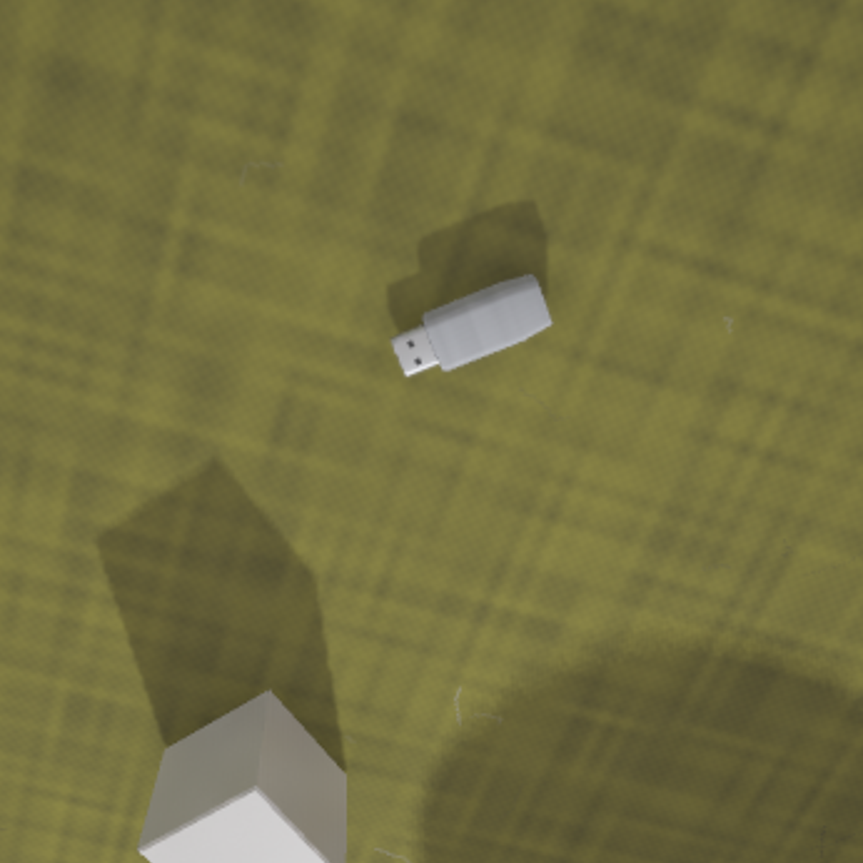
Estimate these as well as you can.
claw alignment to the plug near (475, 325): 1.7cm to the right, 2.1cm up
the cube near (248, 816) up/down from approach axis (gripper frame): 7.4cm down
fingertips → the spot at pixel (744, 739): 15.5cm
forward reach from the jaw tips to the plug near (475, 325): 9.5cm
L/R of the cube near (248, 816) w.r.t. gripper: left
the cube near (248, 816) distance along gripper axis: 7.3cm
